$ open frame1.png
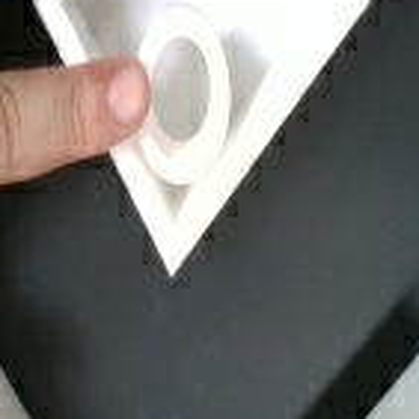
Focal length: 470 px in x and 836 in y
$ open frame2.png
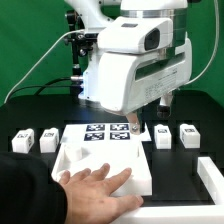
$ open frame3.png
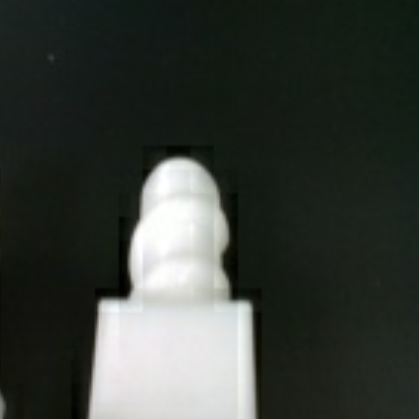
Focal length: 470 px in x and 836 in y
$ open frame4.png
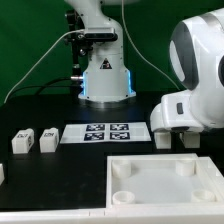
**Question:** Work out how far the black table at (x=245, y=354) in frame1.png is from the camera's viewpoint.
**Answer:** about 19.9 centimetres

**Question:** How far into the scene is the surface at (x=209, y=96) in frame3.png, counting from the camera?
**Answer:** about 15.1 centimetres

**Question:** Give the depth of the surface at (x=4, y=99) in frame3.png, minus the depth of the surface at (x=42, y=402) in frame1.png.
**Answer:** -4.7 centimetres

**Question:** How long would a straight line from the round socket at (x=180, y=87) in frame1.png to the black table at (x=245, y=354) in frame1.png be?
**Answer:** about 6.9 centimetres

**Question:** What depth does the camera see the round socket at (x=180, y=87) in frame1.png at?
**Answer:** about 17.9 centimetres

